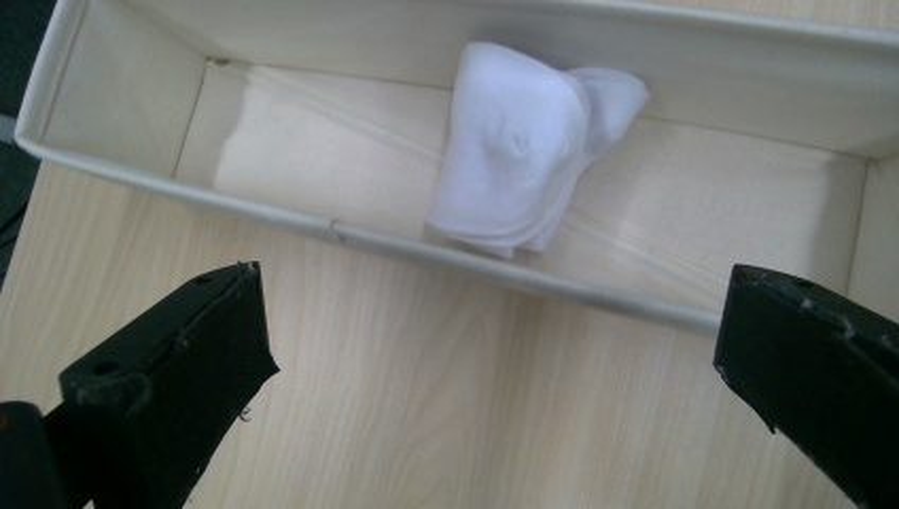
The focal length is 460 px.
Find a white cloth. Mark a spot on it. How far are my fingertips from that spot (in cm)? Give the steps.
Where the fingertips would meet: pixel (491, 281), depth ≈ 11.2 cm
White cloth: pixel (541, 117), depth ≈ 19.0 cm
Forward = object depth − fingertip depth = 19.0 − 11.2 = 7.8 cm
Right of the fingertips ≈ 2.8 cm
Down from the fingertips ≈ -6.3 cm
Total distance = √(forward² + right² + down²) = √(7.8² + 2.8² + (-6.3)²) = 10.4 cm
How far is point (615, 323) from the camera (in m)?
0.250
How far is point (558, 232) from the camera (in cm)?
25.0
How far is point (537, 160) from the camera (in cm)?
19.3
